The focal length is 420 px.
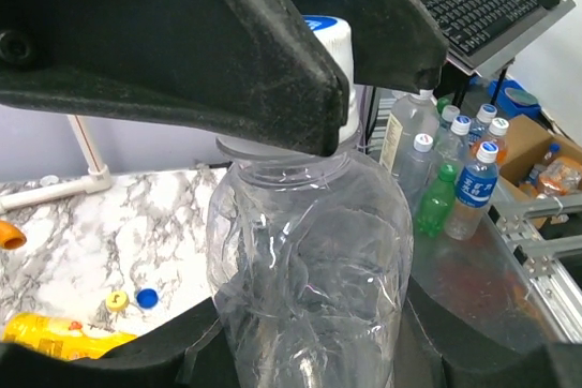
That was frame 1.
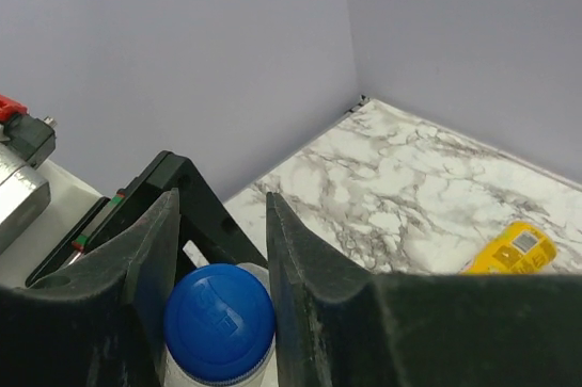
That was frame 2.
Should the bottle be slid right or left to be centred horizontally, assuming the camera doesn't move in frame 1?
left
